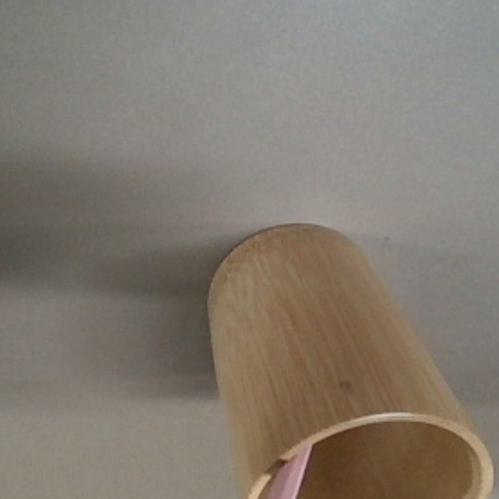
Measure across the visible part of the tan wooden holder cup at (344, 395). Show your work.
Real size ≈ 7.6 cm
Endpoints: (235, 461), (425, 347)
Size in the image = √((425 − 235)² + (461 − 347)²) = 222 px
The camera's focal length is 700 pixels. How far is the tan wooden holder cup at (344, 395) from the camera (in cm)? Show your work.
Depth = focal length × real size / size in the image = 700 × 7.6 / 222 = 24.0 cm
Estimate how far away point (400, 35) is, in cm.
26.3
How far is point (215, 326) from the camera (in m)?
0.29
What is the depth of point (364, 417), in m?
0.20
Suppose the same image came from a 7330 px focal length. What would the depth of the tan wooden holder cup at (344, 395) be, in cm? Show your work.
Depth = focal length × real size / size in the image = 7330 × 7.6 / 222 = 250.9 cm
